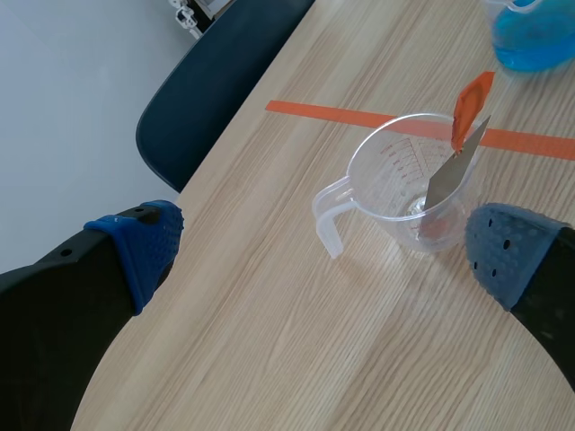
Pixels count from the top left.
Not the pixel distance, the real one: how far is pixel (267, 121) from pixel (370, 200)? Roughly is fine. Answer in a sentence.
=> A string stretched from pixel (267, 121) to pixel (370, 200) would measure 28 centimeters.
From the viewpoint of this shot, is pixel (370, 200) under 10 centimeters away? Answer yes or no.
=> No
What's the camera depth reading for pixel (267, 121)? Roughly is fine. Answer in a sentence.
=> The camera sees pixel (267, 121) at a depth of 54 centimeters.
